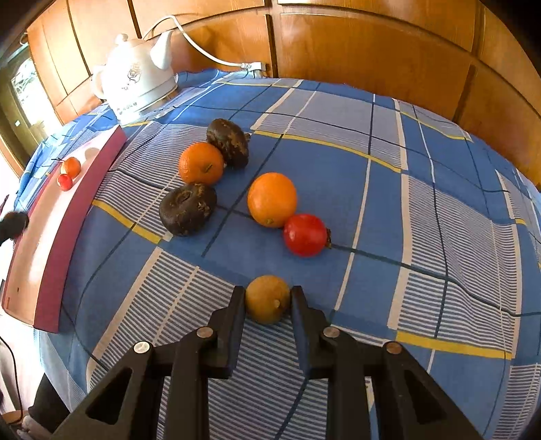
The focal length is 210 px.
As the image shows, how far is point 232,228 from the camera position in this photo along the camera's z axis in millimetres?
152

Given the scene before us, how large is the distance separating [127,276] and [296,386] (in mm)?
140

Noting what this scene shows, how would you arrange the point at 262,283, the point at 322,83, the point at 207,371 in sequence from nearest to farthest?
the point at 207,371, the point at 262,283, the point at 322,83

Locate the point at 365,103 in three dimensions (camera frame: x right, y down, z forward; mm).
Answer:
(144, -180, 263)

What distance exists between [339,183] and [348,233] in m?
0.049

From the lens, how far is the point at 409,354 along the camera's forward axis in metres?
0.055

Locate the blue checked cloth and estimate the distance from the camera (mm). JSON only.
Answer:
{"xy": [426, 220], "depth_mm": 144}

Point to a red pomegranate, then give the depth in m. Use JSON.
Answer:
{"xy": [305, 235], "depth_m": 0.123}

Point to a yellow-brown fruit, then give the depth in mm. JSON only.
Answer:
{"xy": [267, 299], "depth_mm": 103}

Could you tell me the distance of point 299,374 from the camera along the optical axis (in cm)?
9.2

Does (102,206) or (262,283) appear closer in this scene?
(262,283)

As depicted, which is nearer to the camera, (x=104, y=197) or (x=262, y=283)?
(x=262, y=283)

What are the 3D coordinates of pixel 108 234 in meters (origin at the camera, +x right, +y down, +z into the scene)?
(-0.148, 0.010, 0.151)

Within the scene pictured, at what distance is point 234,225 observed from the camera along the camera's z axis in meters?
0.153

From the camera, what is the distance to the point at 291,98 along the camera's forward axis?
277 mm

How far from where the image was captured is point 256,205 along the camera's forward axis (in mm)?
136

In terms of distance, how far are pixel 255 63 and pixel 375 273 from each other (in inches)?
16.53

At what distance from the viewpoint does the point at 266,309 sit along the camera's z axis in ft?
0.335

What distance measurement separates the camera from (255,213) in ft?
0.452

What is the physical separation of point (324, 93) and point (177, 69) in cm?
40.4
